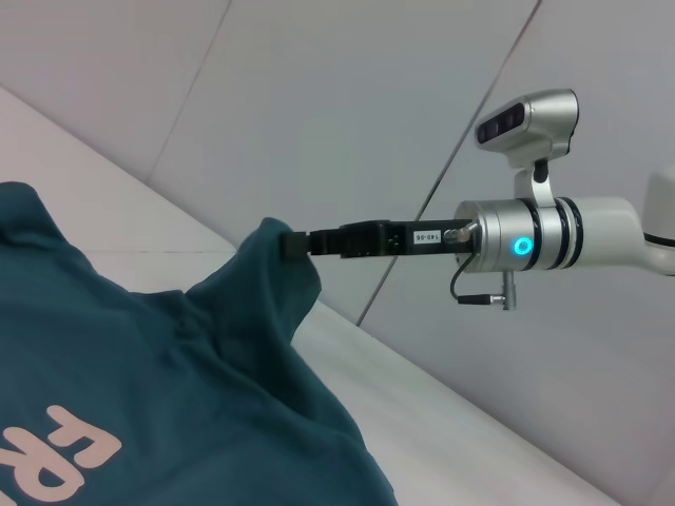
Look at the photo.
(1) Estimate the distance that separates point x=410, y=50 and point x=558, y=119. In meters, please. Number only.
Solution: 0.38
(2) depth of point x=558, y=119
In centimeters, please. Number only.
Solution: 47
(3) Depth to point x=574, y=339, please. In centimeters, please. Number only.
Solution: 74
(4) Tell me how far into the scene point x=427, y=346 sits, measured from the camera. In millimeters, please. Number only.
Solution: 806
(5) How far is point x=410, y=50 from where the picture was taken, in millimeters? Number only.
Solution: 808
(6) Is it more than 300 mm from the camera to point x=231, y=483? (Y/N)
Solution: Y
